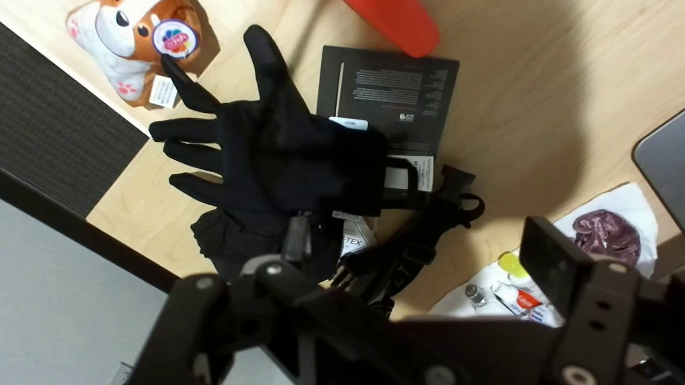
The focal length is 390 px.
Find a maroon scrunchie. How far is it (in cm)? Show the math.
Pixel: (608, 237)
Opposite edges: (573, 223), (640, 244)
Apparent size = sqrt((640 - 573)**2 + (244 - 223)**2) = 70 px
Real size ~ 7.5 cm
Distance from the camera = focal length * real size / apparent size = 390 * 7.5 / 70 = 41.8 cm
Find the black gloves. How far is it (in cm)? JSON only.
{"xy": [299, 160], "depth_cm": 35.6}
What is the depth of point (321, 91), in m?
0.364
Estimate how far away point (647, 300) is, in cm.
10.9
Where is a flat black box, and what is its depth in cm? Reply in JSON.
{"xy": [396, 85], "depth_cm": 36.3}
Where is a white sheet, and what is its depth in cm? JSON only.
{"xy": [644, 217], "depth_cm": 43.4}
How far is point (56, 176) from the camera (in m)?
1.243
